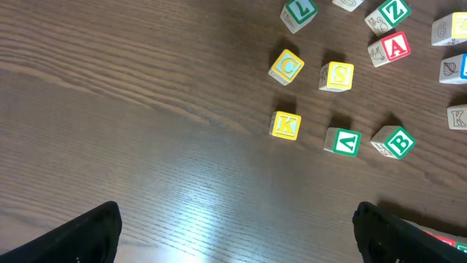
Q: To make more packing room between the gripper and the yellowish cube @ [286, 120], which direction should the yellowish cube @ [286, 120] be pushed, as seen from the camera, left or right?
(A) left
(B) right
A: B
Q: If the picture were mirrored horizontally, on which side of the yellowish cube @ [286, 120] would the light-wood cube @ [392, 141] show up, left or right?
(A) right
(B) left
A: B
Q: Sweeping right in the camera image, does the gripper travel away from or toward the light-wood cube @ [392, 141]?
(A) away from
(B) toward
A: B
